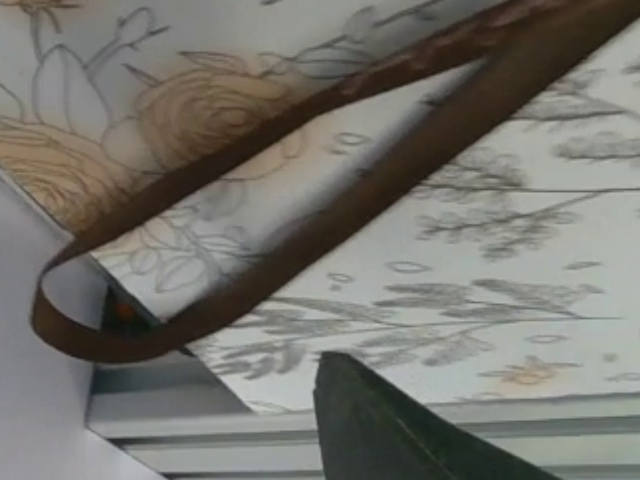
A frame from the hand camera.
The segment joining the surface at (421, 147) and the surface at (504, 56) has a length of 0.02 meters.
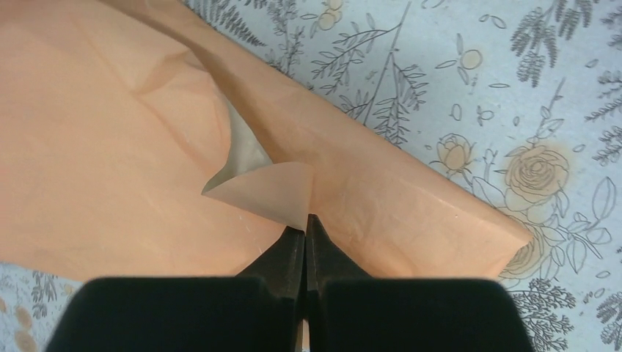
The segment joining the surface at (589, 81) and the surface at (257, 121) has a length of 0.16 meters.
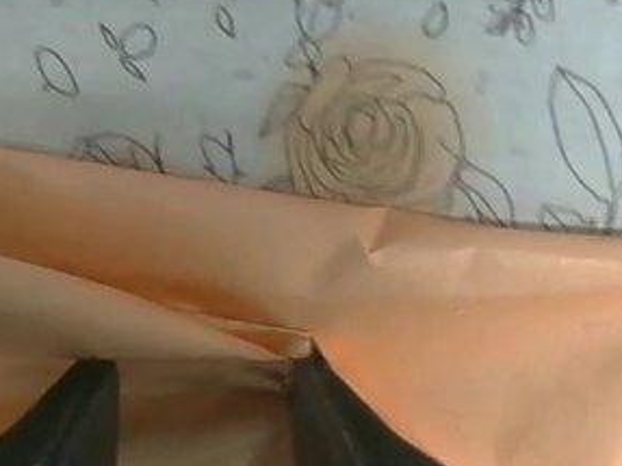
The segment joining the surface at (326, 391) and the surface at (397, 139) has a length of 0.04 meters.
